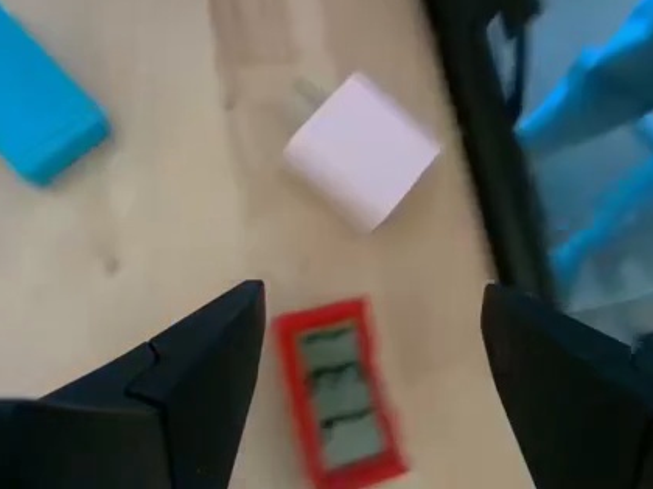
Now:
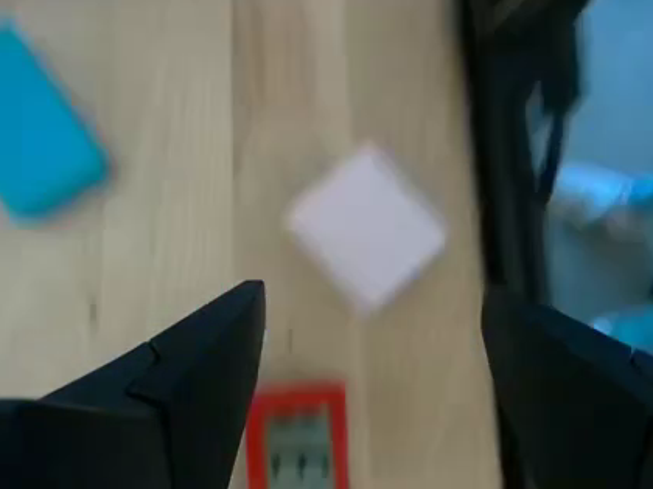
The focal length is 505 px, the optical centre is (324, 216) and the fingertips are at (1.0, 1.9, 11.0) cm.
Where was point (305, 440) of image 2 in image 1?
[338, 351]
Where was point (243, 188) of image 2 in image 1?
[239, 135]
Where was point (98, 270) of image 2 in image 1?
[112, 227]
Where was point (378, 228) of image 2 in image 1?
[376, 148]
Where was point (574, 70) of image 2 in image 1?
out of view
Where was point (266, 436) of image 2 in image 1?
[301, 353]
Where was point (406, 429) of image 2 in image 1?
[426, 335]
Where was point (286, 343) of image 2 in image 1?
[303, 270]
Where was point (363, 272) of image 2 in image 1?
[365, 197]
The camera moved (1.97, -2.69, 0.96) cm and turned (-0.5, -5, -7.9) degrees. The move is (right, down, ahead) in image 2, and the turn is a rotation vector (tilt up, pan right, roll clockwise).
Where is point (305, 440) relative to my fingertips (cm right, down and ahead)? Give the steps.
In image 1: (338, 351)
Lens distortion: small
Corrected for the turn = (338, 351) rotated by (0.5, 5, 7.9) degrees = (364, 351)
Shift in y = 351 - 440 = -89 px
Pixels from centre = 351 - 216 = 135 px
Depth = (focal length · move down - pixels from centre · move ahead) / shift = (505 · (-2.69) - 135 · 0.96) / (-89) = (-1358.45 - 129.6) / (-89) = -1488.05 / (-89) = 16.7 cm
Right of the camera = (x - centre x) · depth / focal length = (305 - 324) · 16.7 / 505 = -0.6 cm
Down from the camera = (y - centre y) · depth / focal length = (440 - 216) · 16.7 / 505 = 7.4 cm
From the fingertips = (right, down, depth) - fingertips = (-0.6, 7.4, 16.7) - (1.0, 1.9, 11.0) = (-1.6, 5.5, 5.7) cm
Between the fingers? no
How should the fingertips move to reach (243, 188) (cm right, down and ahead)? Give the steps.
In image 1: (239, 135)
Lens distortion: small
Corrected for the turn = (239, 135) rotated by (0.5, 5, 7.9) degrees = (296, 123)
Shift in y = 123 - 188 = -65 px
Pixels from centre = 123 - 216 = -93 px
Depth = (focal length · move down - pixels from centre · move ahead) / shift = (505 · (-2.69) - (-93) · 0.96) / (-65) = (-1358.45 - (-89.28)) / (-65) = -1269.17 / (-65) = 19.5 cm
Right of the camera = (x - centre x) · depth / focal length = (243 - 324) · 19.5 / 505 = -3.1 cm
Down from the camera = (y - centre y) · depth / focal length = (188 - 216) · 19.5 / 505 = -1.1 cm
From the fingertips = (right, down, depth) - fingertips = (-3.1, -1.1, 19.5) - (1.0, 1.9, 11.0) = (-4.1, -3.0, 8.5) cm
Between the fingers? no
